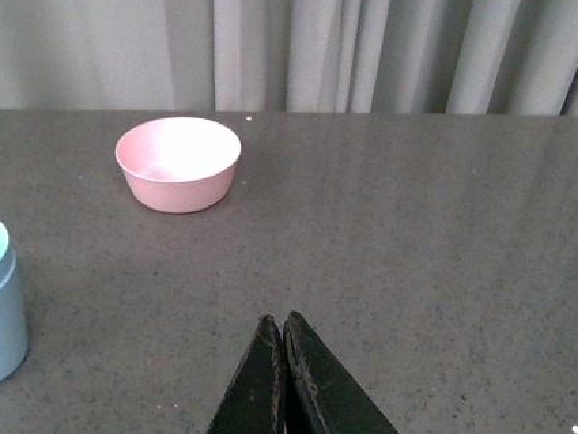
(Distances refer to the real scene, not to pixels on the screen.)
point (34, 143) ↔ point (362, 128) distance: 0.38 m
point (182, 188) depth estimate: 0.47 m
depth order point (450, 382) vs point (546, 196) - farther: point (546, 196)
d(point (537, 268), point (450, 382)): 0.16 m
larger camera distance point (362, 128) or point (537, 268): point (362, 128)
